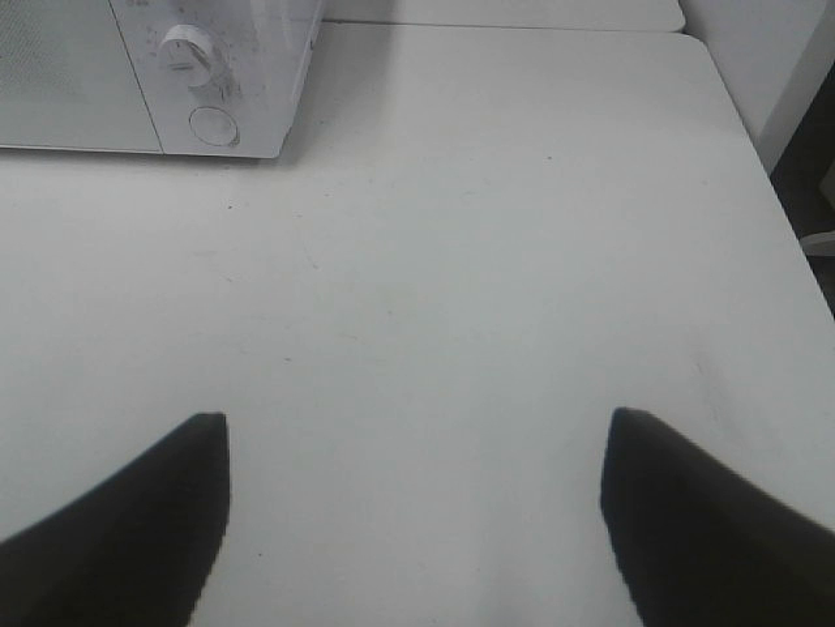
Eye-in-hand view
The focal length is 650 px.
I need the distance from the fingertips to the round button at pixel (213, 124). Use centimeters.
43.6 cm.

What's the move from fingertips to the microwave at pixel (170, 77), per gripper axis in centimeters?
16.7 cm to the left, 4.6 cm up and 39.2 cm forward.

